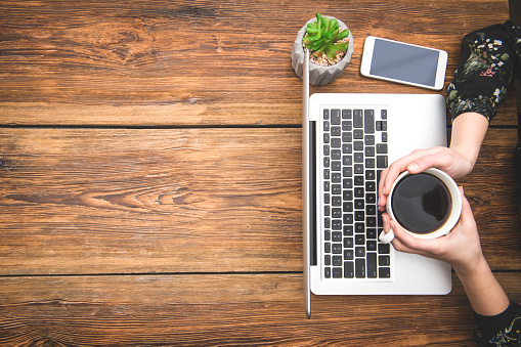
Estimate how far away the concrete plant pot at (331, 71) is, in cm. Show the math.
Opposite edges: (315, 17), (315, 85)
Real size across the line of sight ≈ 13.6 cm
Apparent size = 85 − 17 = 68 px
Focal length ≈ 360 px
Depth = focal length × real size ÷ apparent size = 360 × 13.6 ÷ 68 = 72.0 cm
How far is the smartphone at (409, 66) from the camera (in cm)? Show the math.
Opposite edges: (362, 55), (445, 71)
Real size across the line of sight ≈ 18.8 cm
Apparent size = √((445 − 362)² + (71 − 55)²) = 85 px
Depth = focal length × real size ÷ apparent size = 360 × 18.8 ÷ 85 = 79.6 cm
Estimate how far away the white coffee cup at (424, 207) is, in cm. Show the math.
Opposite edges: (386, 203), (462, 203)
Real size across the line of sight ≈ 13.4 cm
Apparent size = 462 − 386 = 76 px
Depth = focal length × real size ÷ apparent size = 360 × 13.4 ÷ 76 = 63.5 cm
